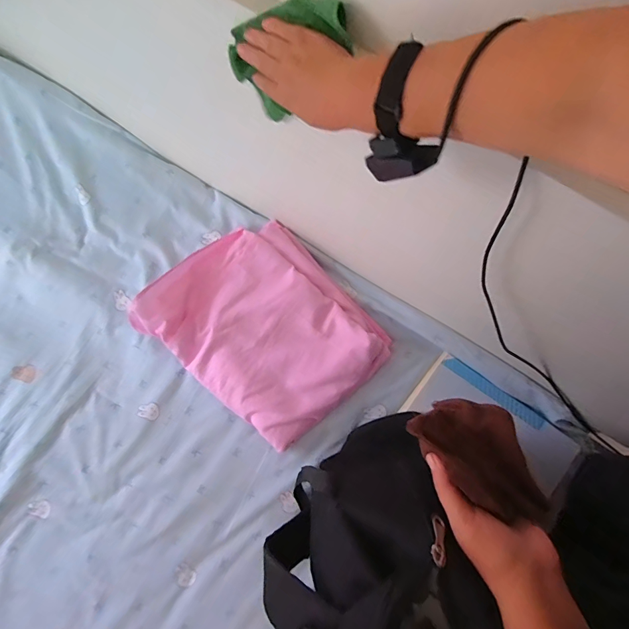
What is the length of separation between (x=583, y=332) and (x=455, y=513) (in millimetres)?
372

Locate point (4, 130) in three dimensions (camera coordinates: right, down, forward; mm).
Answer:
(-692, -411, 831)

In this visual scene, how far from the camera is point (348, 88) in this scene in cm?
34.2

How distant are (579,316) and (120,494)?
2.755ft

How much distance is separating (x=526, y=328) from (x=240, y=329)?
477mm

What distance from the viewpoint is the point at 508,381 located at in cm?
70.2

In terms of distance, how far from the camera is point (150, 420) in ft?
2.42

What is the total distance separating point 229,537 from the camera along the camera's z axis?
693 mm

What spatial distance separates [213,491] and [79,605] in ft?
1.04

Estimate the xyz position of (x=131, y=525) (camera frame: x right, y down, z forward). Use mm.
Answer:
(-349, 404, 710)

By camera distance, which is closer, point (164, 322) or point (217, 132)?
point (164, 322)

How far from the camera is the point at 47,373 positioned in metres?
0.76

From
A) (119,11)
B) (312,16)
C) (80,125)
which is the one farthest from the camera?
(80,125)

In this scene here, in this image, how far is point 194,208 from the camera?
0.80 meters

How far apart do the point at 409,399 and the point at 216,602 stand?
1.658 feet

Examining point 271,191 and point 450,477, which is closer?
point 450,477

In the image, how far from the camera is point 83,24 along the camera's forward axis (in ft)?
2.25

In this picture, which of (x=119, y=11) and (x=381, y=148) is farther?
(x=119, y=11)

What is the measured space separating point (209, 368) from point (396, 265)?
0.47 m

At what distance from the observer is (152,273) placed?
0.78 metres

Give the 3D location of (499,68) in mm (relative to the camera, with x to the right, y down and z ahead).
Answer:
(117, -156, 235)

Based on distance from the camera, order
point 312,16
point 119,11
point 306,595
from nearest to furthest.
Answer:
point 312,16 < point 306,595 < point 119,11

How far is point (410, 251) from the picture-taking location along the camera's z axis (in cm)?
83.2
